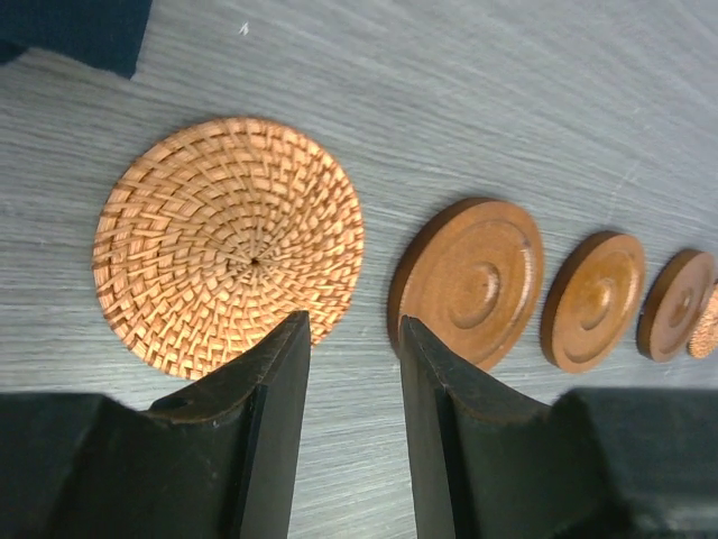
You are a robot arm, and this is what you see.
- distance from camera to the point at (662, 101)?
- approx. 296 mm
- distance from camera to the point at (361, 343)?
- approx. 224 mm
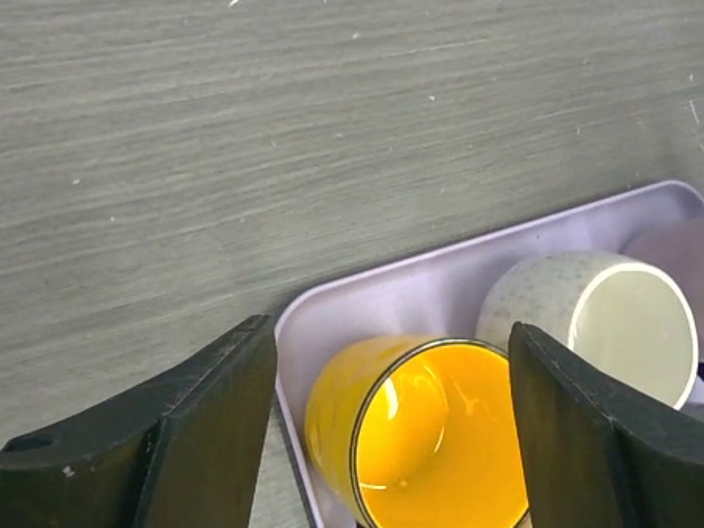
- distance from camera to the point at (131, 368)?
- approx. 283 mm
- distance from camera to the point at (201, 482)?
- approx. 97 mm
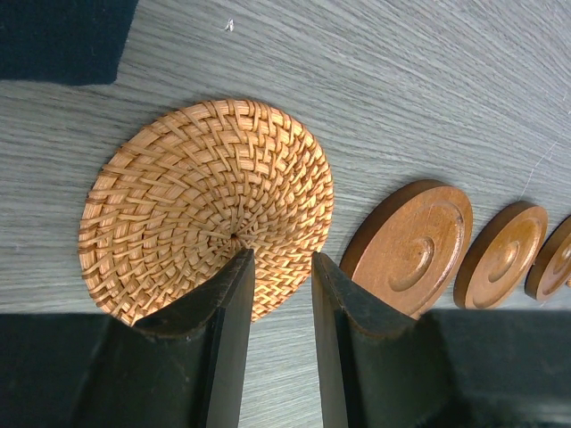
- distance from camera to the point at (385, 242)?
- approx. 193 mm
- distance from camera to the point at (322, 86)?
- approx. 141 mm
